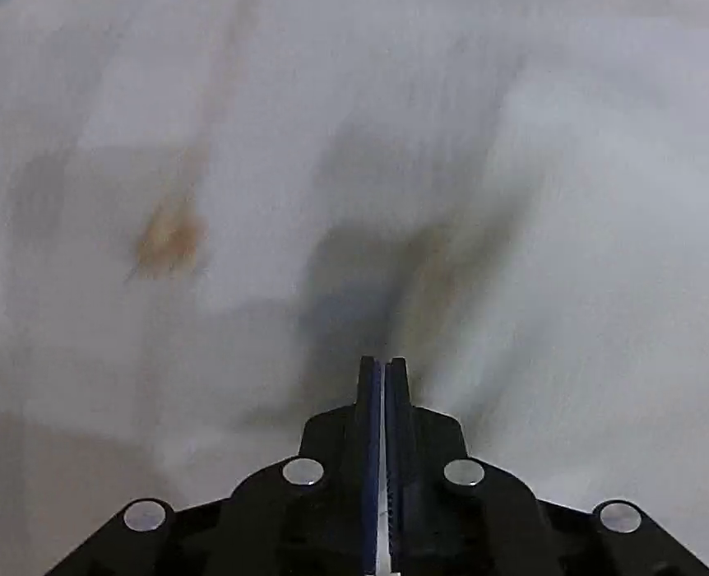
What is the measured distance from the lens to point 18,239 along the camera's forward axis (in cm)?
18.0

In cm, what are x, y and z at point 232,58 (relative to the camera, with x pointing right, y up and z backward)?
(-5.0, 9.0, -18.3)

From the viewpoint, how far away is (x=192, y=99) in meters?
0.182

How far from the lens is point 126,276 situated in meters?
0.178

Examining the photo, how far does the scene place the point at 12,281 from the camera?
0.179 m

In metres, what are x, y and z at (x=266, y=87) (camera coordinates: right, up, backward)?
(-0.035, 0.076, -0.181)

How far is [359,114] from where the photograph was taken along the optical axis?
18.0 centimetres

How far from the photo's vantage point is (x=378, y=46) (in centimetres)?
18.2

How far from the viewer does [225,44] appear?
18.3cm

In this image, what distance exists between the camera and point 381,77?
18.1cm

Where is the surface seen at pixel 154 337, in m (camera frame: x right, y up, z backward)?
(-0.074, -0.019, -0.176)

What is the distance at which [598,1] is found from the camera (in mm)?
182
